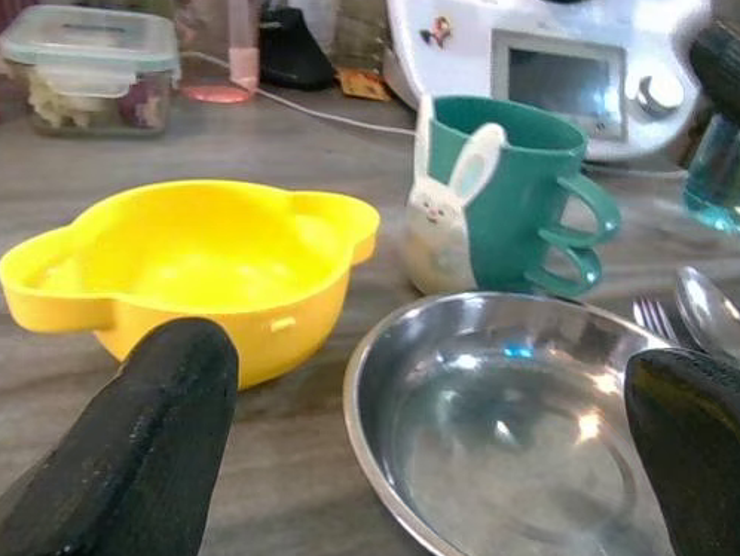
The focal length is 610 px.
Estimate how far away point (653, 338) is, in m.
0.270
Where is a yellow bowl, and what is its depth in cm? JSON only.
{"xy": [250, 257], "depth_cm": 28.4}
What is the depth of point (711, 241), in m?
0.459
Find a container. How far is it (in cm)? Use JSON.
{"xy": [98, 69], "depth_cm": 41.1}
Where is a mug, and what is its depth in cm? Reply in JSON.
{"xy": [498, 162], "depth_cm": 25.9}
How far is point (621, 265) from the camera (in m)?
0.400
